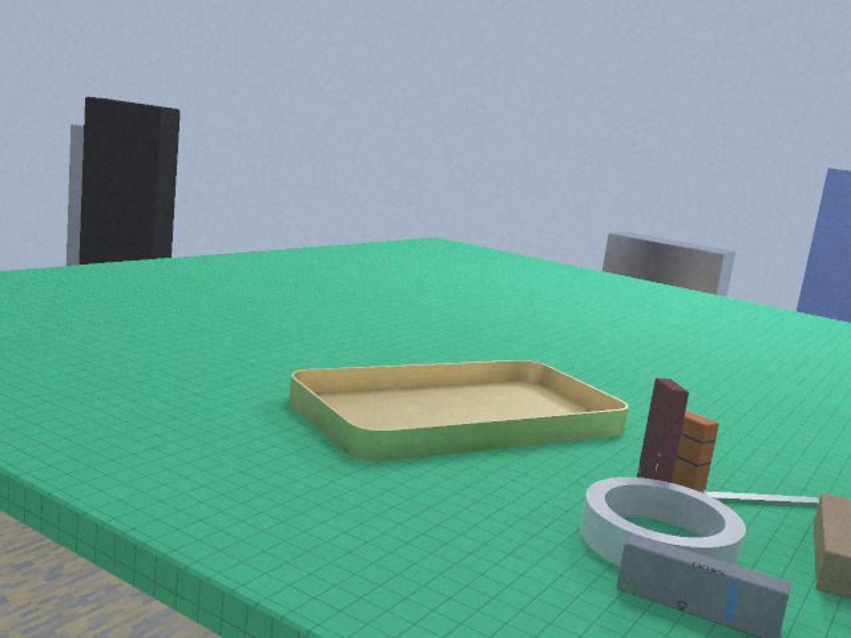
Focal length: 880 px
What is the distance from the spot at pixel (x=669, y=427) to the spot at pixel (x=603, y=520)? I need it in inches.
4 in

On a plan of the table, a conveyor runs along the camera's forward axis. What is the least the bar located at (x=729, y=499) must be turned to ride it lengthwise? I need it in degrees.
79°

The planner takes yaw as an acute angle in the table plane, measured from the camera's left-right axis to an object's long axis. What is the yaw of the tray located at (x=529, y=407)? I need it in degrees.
31°

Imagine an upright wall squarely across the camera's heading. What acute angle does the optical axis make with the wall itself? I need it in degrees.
77°

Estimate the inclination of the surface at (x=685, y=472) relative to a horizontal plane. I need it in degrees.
90°

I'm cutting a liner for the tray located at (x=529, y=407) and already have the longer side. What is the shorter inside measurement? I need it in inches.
6 in

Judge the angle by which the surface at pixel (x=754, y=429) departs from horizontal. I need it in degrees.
0°

